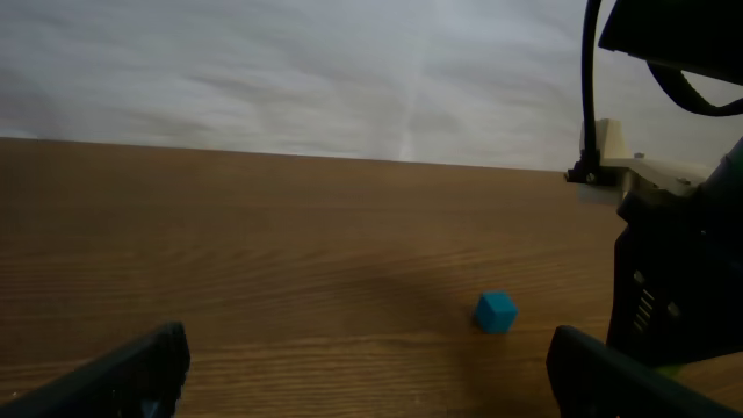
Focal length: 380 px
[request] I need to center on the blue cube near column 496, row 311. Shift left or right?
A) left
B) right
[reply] B
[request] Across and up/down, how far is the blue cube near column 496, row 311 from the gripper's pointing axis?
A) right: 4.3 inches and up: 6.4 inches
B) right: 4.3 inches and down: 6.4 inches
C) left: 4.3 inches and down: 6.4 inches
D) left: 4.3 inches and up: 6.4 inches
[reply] B
